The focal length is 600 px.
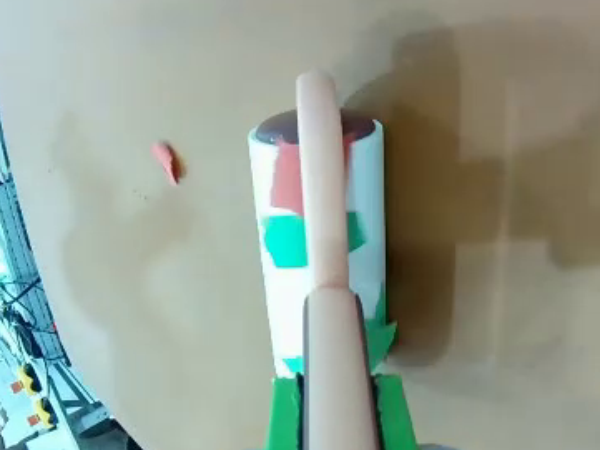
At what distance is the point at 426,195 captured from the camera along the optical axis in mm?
202

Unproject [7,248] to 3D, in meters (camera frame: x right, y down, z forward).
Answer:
(-0.826, 0.052, 1.567)

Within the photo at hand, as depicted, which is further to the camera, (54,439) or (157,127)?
(54,439)

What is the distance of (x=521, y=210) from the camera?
0.173 metres

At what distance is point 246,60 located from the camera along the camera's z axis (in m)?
0.260

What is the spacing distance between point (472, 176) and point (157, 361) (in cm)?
37.8

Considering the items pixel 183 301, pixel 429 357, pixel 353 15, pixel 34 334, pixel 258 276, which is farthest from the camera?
pixel 34 334

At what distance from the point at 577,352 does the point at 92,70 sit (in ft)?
1.177

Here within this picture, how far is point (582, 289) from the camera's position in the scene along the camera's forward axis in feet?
0.543

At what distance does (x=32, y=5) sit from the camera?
1.545 ft

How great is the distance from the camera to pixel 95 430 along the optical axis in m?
2.137

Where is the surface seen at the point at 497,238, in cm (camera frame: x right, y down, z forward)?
(6.2, 0.4, 18.4)

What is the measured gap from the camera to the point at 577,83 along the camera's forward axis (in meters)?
0.148

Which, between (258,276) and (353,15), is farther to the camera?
(258,276)

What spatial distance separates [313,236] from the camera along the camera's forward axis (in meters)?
0.168

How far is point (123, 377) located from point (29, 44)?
13.61 inches

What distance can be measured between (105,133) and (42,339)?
1.503 m

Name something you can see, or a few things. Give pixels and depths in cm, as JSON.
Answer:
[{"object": "lint roller", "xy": [318, 241], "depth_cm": 16.7}]
